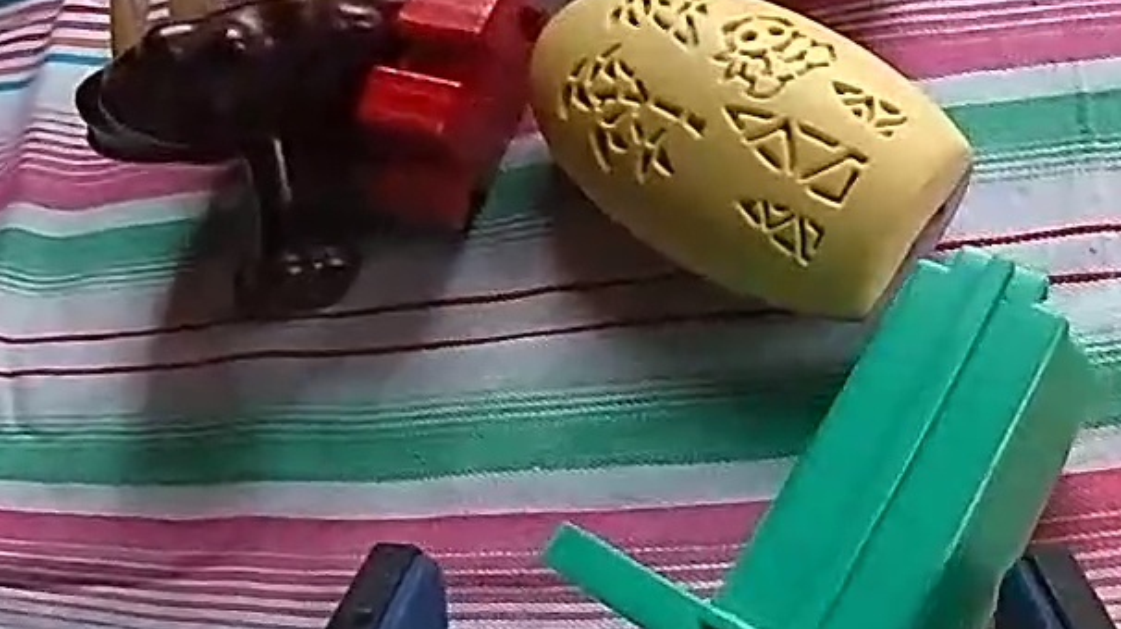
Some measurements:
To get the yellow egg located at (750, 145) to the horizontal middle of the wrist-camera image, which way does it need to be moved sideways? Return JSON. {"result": "left"}
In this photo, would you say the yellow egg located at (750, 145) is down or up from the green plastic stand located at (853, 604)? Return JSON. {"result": "up"}
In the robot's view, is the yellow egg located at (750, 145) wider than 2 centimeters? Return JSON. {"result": true}
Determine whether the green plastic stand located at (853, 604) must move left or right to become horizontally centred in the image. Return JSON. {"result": "left"}
